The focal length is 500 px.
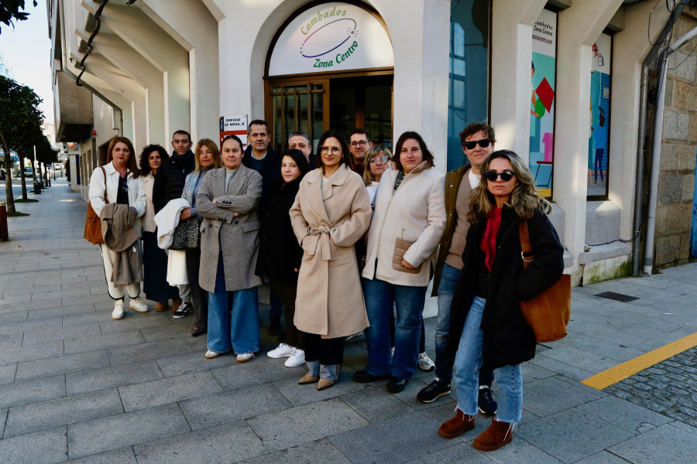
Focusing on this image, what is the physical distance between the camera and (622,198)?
838 cm

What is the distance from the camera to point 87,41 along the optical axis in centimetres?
928

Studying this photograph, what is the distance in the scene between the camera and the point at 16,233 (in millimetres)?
14000

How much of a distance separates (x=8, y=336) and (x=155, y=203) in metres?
1.97

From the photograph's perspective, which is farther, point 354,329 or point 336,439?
point 354,329

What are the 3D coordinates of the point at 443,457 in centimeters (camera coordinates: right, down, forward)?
(56, 133, 296)

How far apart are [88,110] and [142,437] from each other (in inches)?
1005

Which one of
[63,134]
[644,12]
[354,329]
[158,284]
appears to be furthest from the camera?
[63,134]

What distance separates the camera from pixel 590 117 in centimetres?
786

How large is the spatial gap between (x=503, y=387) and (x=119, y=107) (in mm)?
12982

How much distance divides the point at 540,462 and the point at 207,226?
321 cm

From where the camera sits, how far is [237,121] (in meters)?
6.65

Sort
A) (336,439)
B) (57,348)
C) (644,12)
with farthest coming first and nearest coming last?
(644,12) > (57,348) > (336,439)

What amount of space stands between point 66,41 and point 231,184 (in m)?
10.4

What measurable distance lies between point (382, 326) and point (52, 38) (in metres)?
22.7

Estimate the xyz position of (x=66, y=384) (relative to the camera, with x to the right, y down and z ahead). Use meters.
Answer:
(-2.23, 1.21, 3.98)

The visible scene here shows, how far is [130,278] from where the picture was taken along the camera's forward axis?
5758 mm

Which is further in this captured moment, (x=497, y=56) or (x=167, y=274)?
(x=497, y=56)

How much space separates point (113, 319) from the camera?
5762mm

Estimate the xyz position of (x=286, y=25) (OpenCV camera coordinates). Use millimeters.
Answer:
(-814, -2740, 6664)

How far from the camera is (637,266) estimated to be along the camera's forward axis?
849cm

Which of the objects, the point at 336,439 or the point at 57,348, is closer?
the point at 336,439

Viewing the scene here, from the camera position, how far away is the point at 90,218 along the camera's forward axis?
564 cm
